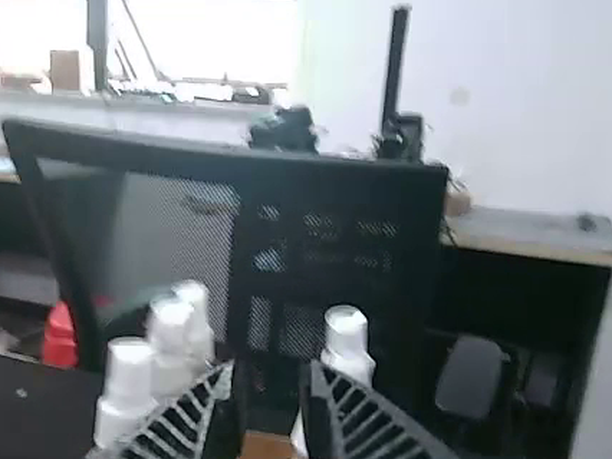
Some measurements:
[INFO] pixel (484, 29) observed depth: 187.4 centimetres.
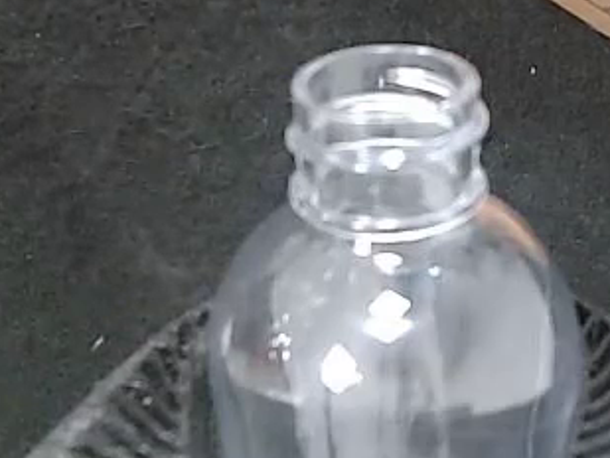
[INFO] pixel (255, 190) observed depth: 21.8 centimetres.
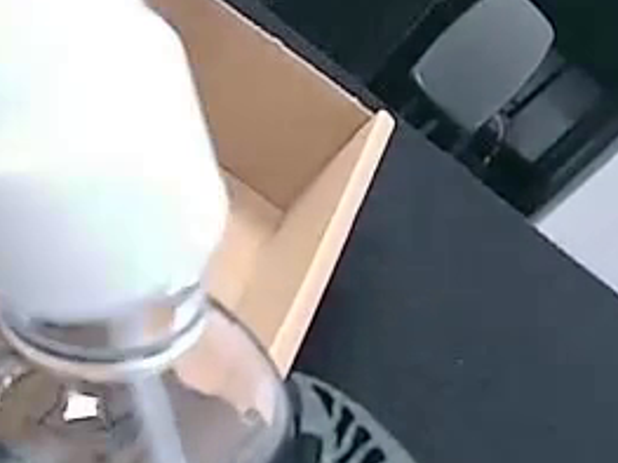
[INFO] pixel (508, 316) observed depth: 41.4 centimetres.
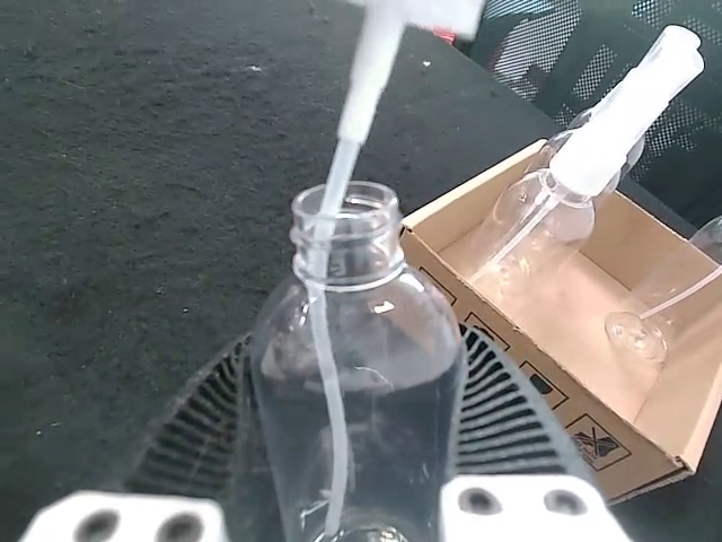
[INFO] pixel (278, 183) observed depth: 31.8 centimetres.
